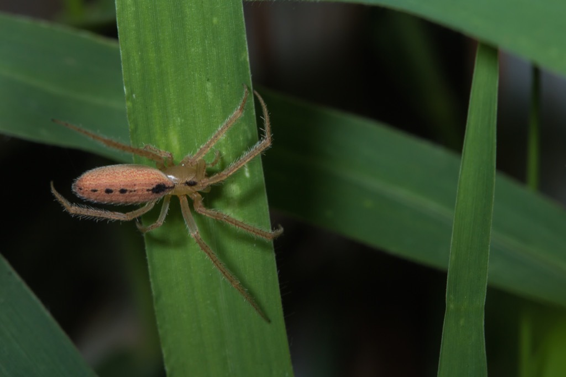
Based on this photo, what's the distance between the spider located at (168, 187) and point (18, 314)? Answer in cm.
1.5 centimeters
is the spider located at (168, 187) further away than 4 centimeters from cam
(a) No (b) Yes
(b) Yes
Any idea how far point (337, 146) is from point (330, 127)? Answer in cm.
0.2 centimeters
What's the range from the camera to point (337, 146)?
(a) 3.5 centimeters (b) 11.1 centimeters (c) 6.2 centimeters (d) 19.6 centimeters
(c) 6.2 centimeters
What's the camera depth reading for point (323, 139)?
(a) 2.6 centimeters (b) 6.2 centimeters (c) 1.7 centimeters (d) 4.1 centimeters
(b) 6.2 centimeters
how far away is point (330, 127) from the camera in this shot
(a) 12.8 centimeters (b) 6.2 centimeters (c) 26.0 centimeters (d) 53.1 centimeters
(b) 6.2 centimeters
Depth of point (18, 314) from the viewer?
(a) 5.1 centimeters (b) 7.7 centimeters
(a) 5.1 centimeters
